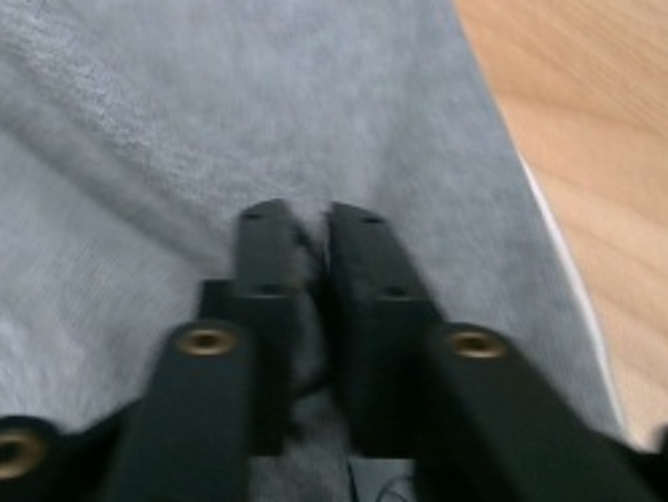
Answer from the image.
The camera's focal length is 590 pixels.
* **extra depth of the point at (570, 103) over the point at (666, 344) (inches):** 1
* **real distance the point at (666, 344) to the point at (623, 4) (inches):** 4
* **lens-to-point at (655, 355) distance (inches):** 5
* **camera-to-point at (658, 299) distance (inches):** 5
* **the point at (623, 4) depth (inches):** 7
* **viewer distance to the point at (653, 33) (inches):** 6
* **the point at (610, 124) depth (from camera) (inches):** 6
